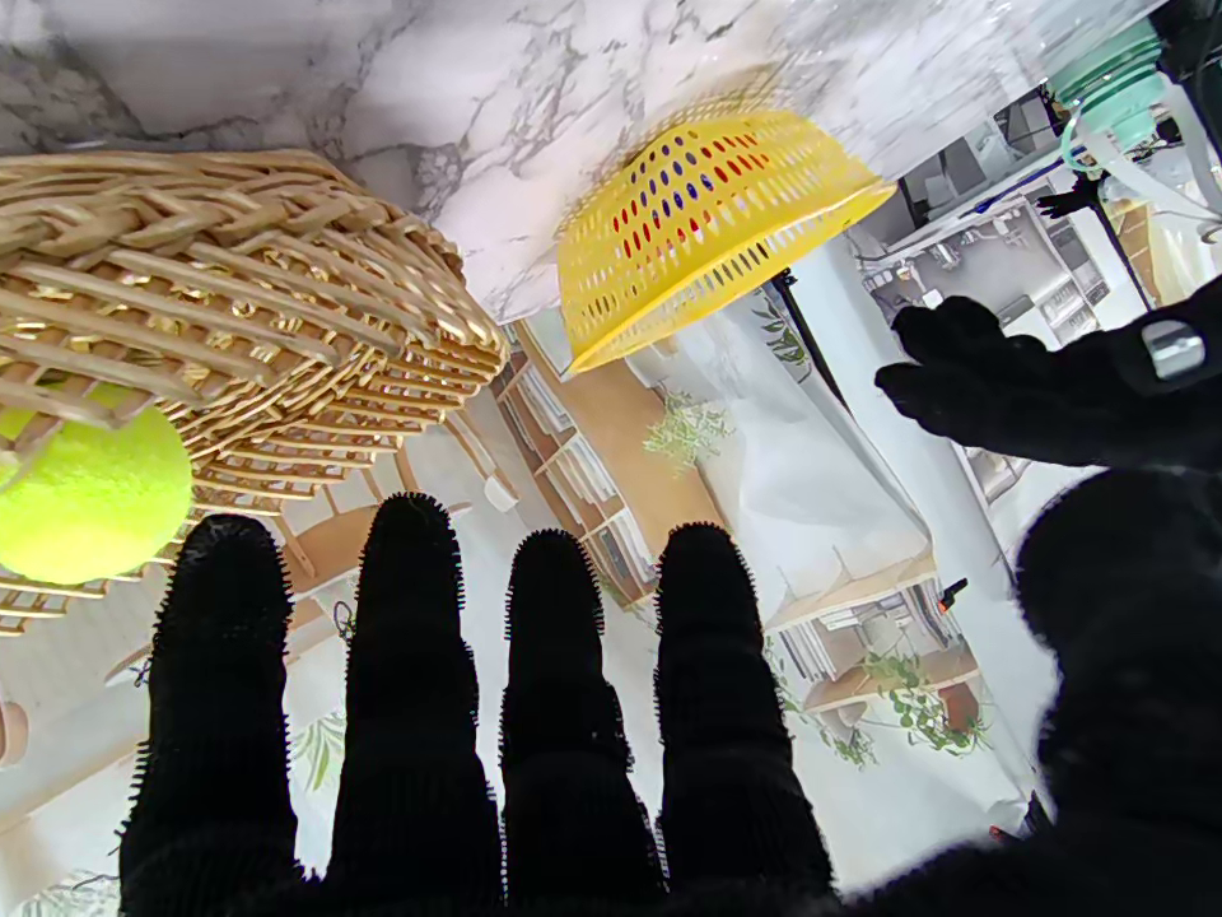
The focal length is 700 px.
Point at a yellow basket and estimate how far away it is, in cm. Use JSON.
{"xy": [742, 189], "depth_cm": 30.0}
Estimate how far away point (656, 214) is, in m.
0.315
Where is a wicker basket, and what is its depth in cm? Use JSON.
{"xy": [205, 278], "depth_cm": 14.2}
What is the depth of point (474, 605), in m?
0.794
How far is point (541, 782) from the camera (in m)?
0.105
